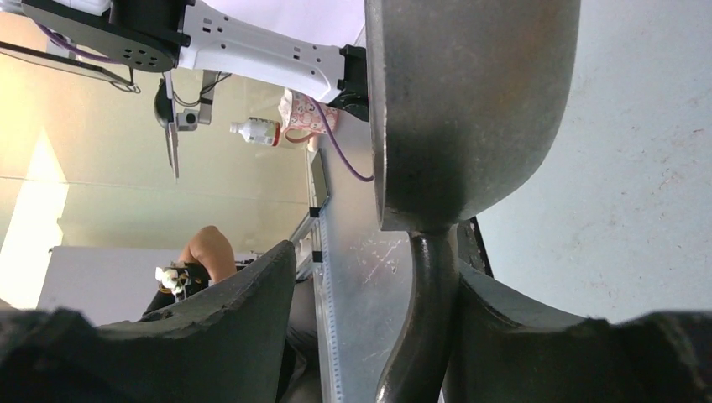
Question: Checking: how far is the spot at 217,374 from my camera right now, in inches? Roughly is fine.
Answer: The spot at 217,374 sits about 3 in away.

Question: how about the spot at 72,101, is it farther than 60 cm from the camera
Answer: yes

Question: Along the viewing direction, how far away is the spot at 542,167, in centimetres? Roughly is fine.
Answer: Approximately 36 cm.

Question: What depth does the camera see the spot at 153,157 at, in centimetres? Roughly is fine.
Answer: I'd say 156 cm.

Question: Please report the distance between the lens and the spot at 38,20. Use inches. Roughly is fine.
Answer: It's about 13 in away.

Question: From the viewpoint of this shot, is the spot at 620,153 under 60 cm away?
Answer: yes

